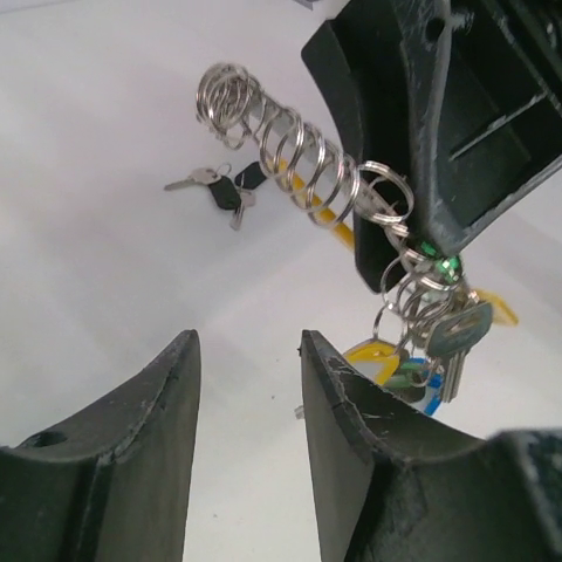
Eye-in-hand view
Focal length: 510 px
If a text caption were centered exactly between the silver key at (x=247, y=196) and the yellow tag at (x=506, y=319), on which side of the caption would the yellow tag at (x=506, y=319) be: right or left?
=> right
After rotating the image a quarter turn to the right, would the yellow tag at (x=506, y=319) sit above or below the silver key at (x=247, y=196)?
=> below
